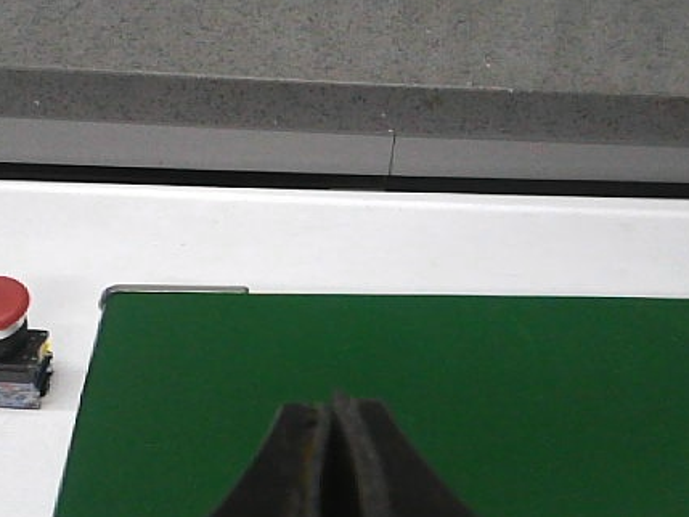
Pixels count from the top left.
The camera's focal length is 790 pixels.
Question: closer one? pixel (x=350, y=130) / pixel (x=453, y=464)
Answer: pixel (x=453, y=464)

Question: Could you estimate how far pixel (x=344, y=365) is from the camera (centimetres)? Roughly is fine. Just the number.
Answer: 40

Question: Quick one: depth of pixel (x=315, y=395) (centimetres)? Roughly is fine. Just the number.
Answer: 39

